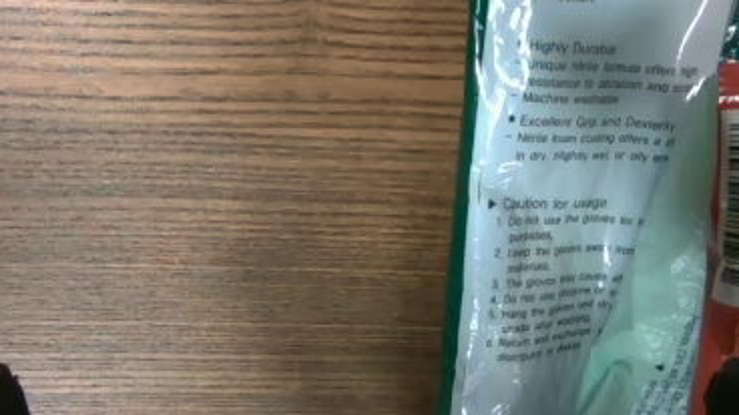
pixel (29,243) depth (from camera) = 15 cm.
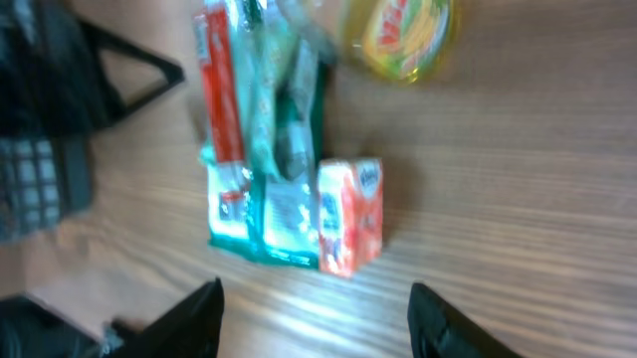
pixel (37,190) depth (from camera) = 43 cm.
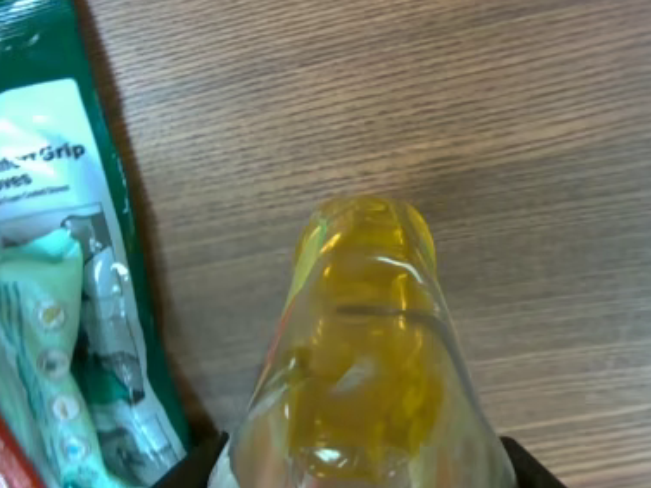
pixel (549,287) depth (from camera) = 23 cm.
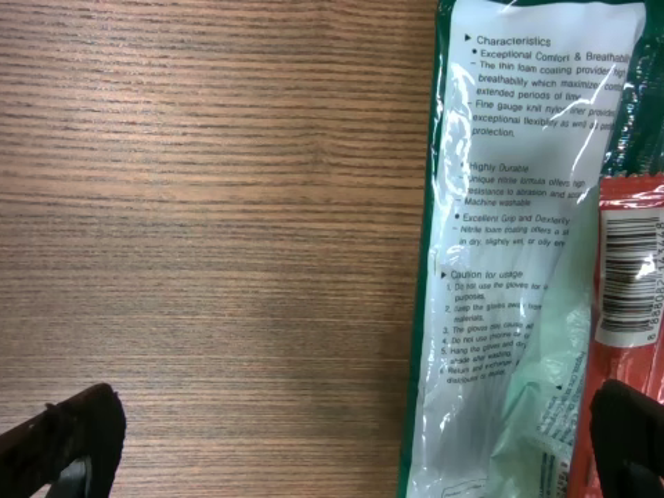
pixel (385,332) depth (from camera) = 16 cm.
